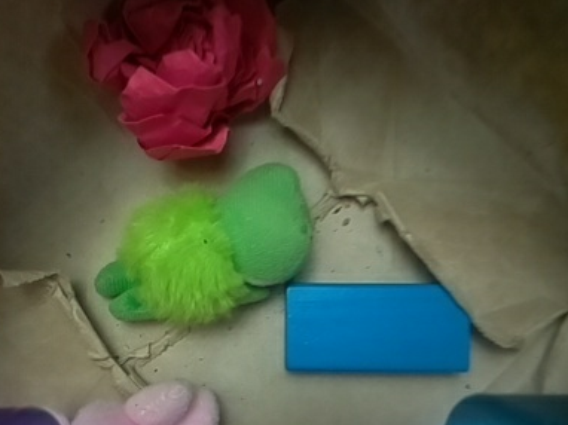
Prompt: Say someone nudges the red ruffled fabric flower seen at column 185, row 66 straight away from the middle of the picture. Would it slide left or right?
Response: Left.

Prompt: Taking horizontal pixel position as a number rising toward the right, does the green animal score higher than the blue rectangular block seen at column 375, row 327?
Response: No.

Prompt: If the blue rectangular block seen at column 375, row 327 were nudged slightly to the right from the camera's view, would the blue rectangular block seen at column 375, row 327 and the green animal end up further apart or closer together?
Response: Further apart.

Prompt: To spot the red ruffled fabric flower seen at column 185, row 66 near the beginning of an edge-to-edge sweep of the photo, should the sweep begin at the right or left edge?
Response: Left.

